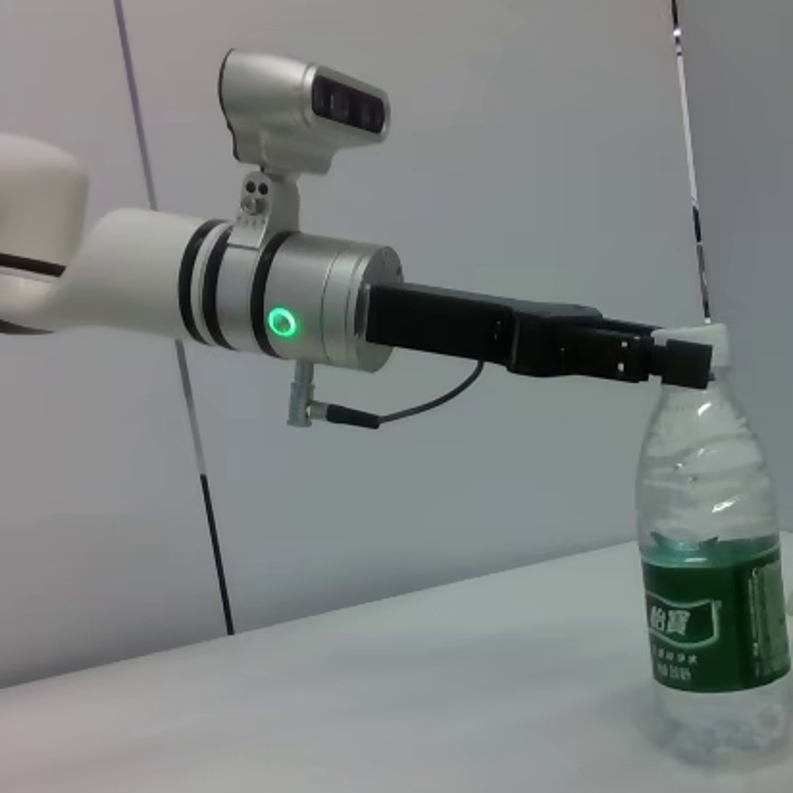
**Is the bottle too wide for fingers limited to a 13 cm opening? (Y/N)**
N.

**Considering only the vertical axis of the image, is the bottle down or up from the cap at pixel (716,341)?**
Down.

